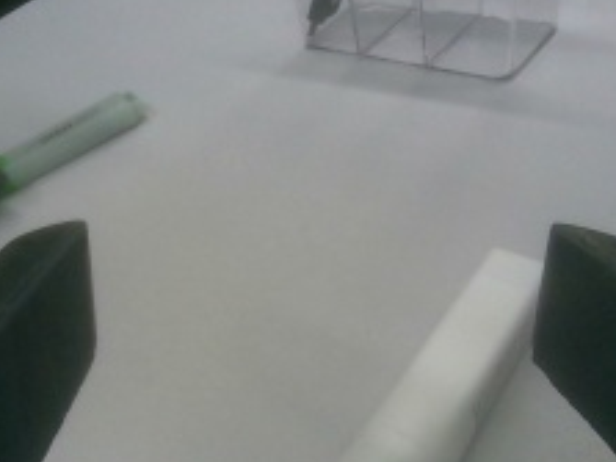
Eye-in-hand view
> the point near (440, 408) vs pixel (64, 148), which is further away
pixel (64, 148)
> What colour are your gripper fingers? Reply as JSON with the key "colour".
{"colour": "black"}
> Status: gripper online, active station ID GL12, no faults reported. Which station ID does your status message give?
GL12
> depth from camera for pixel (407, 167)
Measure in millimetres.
259
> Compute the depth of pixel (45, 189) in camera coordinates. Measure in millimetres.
302
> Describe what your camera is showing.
Two dark gripper fingers frame a pale surface holding a marker, a long white block-like object and a clear compartmented container.
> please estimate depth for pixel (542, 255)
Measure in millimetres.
211
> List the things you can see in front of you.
Marker, clear divided container, long white object, gripper fingers
